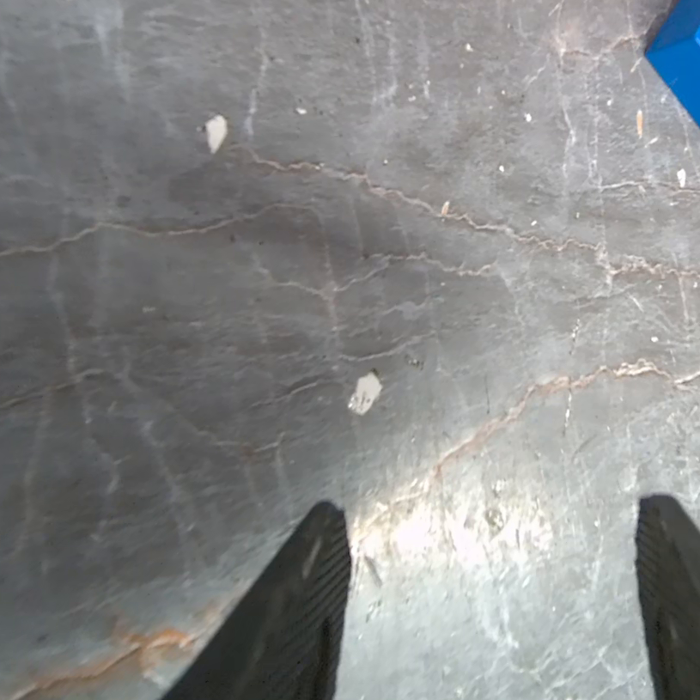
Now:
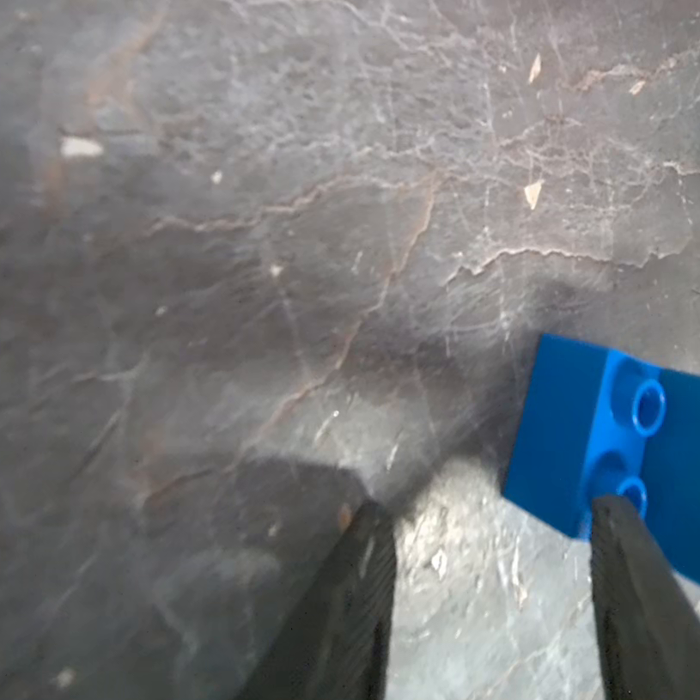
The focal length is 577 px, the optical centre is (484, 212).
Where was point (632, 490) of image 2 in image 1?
moved
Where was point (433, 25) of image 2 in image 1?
out of view
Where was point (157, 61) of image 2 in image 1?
out of view
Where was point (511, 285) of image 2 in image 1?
out of view
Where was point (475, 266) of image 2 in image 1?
out of view
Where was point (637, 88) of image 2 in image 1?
out of view
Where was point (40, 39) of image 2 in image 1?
out of view
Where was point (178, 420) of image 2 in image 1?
[578, 21]
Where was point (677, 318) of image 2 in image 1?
out of view
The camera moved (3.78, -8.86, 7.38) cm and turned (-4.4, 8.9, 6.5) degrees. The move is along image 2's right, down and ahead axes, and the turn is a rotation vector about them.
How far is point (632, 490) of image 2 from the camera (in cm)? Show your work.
Same point in image 1: it moved, so can't triangulate
Depth ≈ 10.4 cm
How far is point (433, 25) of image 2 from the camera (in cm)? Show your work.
Same point in image 1: out of view, so can't triangulate
Depth ≈ 10.7 cm
